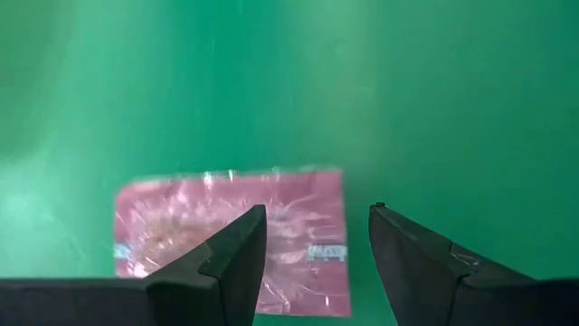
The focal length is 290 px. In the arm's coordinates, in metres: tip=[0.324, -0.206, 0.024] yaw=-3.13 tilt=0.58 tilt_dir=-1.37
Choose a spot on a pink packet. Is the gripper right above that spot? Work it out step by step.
Pink packet: pixel (174, 212)
Where the gripper would land: (321, 219)
Error right in the picture ~ -0.072 m
Error up in the picture ~ 0.004 m
Picture right, in the arm's axes = (cos(yaw), sin(yaw)) = (cos(-3.13), sin(-3.13)) = (-1.000, -0.012)
Picture up, in the arm's axes = (-sin(yaw), cos(yaw)) = (0.012, -1.000)
Move = error right * picture right + error up * picture up = -0.072 * (-1.000, -0.012) + 0.004 * (0.012, -1.000) = (0.072, -0.003) m
New position = tip + move = (0.324, -0.206) + (0.072, -0.003) = (0.396, -0.209) m
Length of the move = sqrt(0.072**2 + (-0.003)**2) = 0.072 m
Lined up (within 0.02 m)? 0.072 >= 0.02, so no
